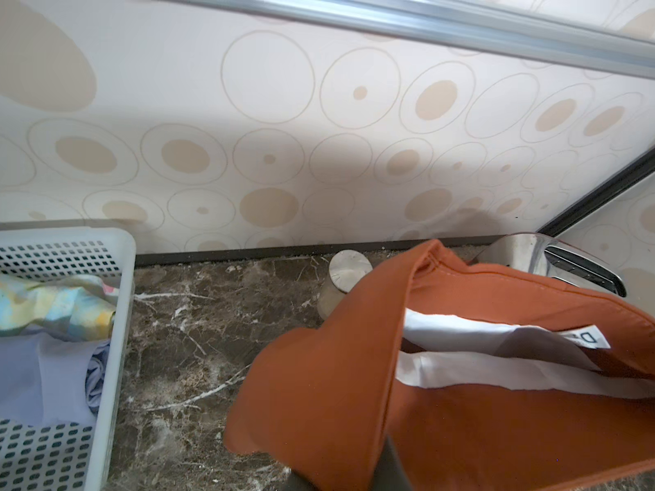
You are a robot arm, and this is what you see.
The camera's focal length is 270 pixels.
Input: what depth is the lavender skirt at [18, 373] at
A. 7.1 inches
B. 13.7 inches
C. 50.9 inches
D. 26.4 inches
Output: B.
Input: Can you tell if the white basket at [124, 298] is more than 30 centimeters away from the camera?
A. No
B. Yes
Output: B.
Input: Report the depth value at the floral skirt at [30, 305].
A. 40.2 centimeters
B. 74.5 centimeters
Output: A.
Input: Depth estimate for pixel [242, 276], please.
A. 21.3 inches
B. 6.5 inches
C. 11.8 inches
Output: A.
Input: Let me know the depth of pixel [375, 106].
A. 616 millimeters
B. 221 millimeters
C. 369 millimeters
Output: C.
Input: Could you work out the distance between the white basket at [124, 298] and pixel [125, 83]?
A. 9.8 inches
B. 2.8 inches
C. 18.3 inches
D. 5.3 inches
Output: A.
